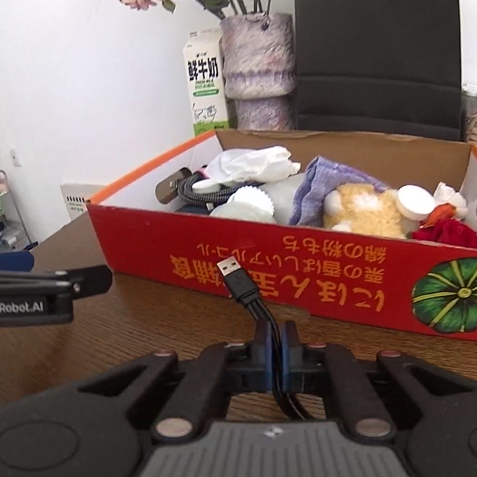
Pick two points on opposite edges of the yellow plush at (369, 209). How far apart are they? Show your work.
Physical size ≈ 5.8 cm
Endpoints: (324, 204), (400, 213)
Size in the image = √((400 − 324)² + (213 − 204)²) = 77 px
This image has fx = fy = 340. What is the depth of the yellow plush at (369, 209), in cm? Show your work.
Distance from the camera = focal length × physical size ÷ size in the image = 340 × 5.8 ÷ 77 = 25.6 cm
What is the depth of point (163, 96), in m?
0.726
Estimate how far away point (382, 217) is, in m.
0.228
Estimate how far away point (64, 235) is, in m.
0.373
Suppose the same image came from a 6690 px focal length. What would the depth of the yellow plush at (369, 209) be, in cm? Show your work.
Distance from the camera = focal length × physical size ÷ size in the image = 6690 × 5.8 ÷ 77 = 503.9 cm
